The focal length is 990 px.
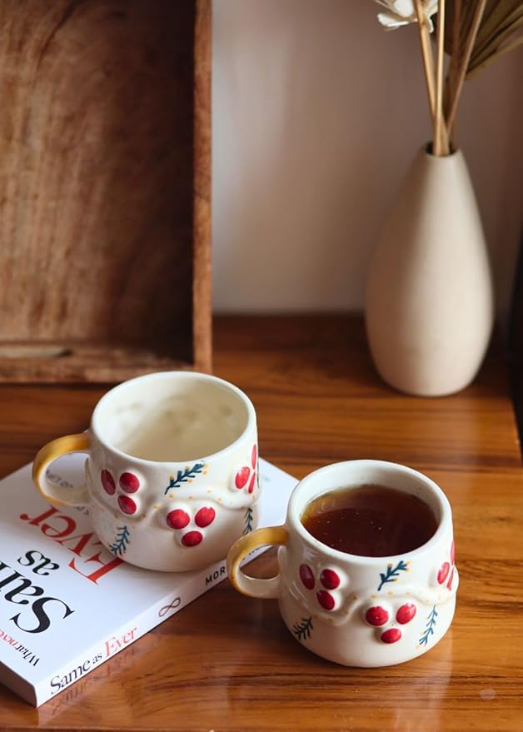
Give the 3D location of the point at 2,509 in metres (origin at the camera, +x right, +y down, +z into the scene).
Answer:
(-0.18, 0.10, 0.68)

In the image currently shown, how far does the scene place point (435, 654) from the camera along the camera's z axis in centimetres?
59

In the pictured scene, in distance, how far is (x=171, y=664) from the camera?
0.58 metres

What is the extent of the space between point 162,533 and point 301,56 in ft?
1.44

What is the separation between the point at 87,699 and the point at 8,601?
8 cm

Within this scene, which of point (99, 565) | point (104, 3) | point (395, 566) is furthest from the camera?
point (104, 3)

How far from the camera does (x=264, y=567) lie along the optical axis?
25.5 inches

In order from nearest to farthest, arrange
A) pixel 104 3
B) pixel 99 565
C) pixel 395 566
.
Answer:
1. pixel 395 566
2. pixel 99 565
3. pixel 104 3

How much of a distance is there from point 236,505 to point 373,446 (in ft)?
0.62

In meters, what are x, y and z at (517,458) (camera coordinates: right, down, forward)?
(0.20, 0.07, 0.76)

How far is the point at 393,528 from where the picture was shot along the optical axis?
0.58 metres

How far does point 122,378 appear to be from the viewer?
0.82 m

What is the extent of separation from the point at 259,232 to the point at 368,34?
0.20 m

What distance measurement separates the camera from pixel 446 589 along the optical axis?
56 cm

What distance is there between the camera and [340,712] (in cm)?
55

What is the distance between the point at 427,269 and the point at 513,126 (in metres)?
0.19

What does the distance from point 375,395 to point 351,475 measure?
0.23m

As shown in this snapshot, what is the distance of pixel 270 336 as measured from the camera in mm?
911

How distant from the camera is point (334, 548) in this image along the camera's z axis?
559 mm

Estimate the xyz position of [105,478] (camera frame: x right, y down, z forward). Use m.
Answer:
(-0.09, 0.07, 0.60)

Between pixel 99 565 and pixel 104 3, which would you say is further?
pixel 104 3

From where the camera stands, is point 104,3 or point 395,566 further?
point 104,3

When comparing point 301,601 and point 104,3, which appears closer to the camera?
point 301,601
